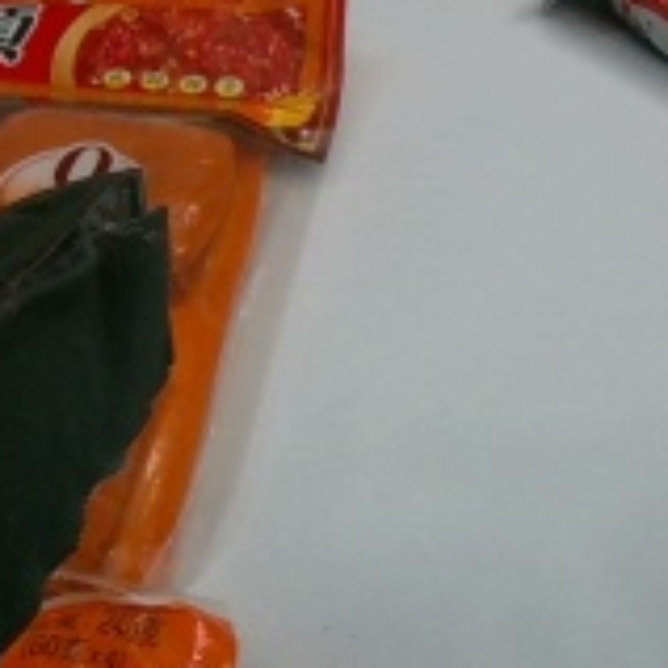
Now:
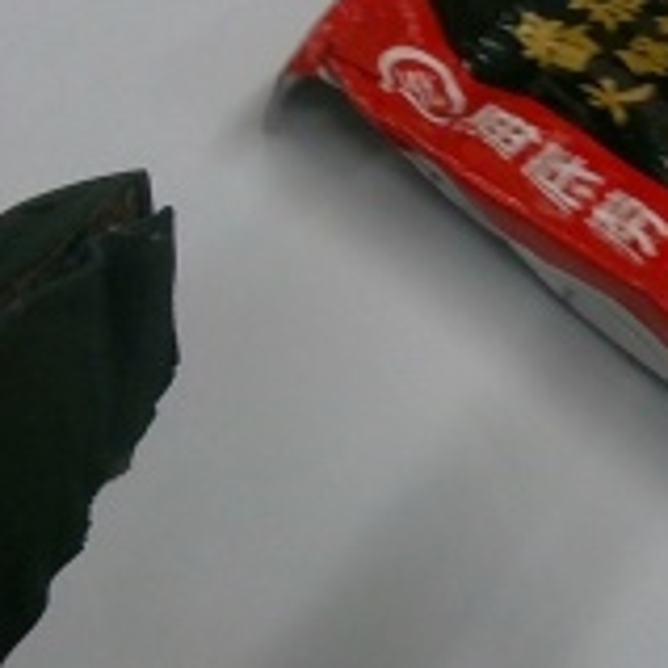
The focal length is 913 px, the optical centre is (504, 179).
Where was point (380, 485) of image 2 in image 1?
[613, 150]
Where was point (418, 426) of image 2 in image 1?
[635, 134]
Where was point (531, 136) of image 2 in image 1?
out of view
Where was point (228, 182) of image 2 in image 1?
[522, 32]
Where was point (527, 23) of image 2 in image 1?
out of view
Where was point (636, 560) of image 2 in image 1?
out of view
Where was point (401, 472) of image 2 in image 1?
[625, 148]
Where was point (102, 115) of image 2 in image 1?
out of view
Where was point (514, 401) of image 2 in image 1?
out of view
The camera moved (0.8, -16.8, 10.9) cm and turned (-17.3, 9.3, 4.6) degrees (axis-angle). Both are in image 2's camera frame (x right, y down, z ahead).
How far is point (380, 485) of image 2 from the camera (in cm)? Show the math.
Same point in image 1: (613, 150)
Lens distortion: small
Without the rotation = (613, 150) rotated by (17.3, -9.3, -4.6) degrees = (451, -140)
Disparity in y = -140 - 485 = -625 px
Pixels from centre = -140 - 179 = -319 px
Depth = (focal length * move down - pixels from centre * move ahead) / disparity = (913 * (-16.8) - (-319) * 10.9) / (-625) = (-15338.4 - (-3477.1)) / (-625) = -11861.3 / (-625) = 19.0 cm
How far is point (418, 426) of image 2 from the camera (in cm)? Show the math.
Same point in image 1: (635, 134)
Lens distortion: small
Without the rotation = (635, 134) rotated by (17.3, -9.3, -4.6) degrees = (473, -159)
Disparity in y = -159 - 426 = -585 px
Pixels from centre = -159 - 179 = -338 px
Depth = (focal length * move down - pixels from centre * move ahead) / disparity = (913 * (-16.8) - (-338) * 10.9) / (-585) = (-15338.4 - (-3684.2)) / (-585) = -11654.2 / (-585) = 19.9 cm
